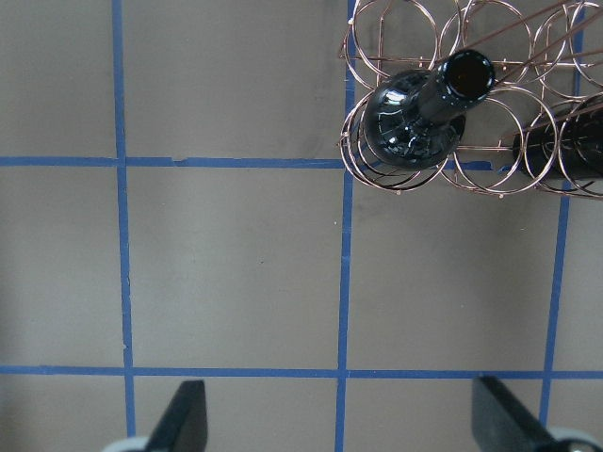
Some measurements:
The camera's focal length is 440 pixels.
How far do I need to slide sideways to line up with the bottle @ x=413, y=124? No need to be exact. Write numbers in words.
Right: six centimetres.
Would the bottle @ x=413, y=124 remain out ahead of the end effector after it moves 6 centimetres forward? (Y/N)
Y.
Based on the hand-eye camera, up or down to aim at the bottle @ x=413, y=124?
Up.
